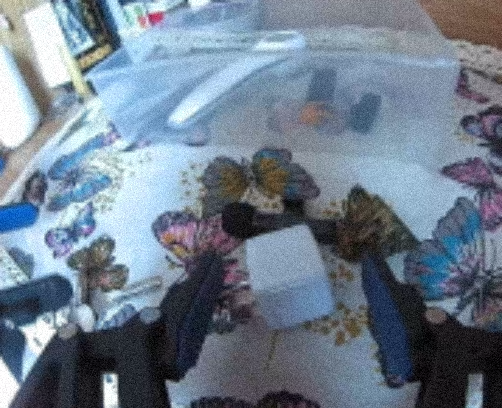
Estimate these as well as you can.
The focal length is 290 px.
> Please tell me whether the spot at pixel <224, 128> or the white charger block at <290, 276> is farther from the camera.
The spot at pixel <224, 128>
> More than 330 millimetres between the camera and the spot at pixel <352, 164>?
No
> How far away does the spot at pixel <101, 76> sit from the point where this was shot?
182 millimetres
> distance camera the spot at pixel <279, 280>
103 millimetres
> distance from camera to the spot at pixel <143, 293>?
149 millimetres
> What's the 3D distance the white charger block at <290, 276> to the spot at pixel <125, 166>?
176 millimetres
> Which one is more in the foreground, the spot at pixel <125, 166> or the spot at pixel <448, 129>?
The spot at pixel <448, 129>
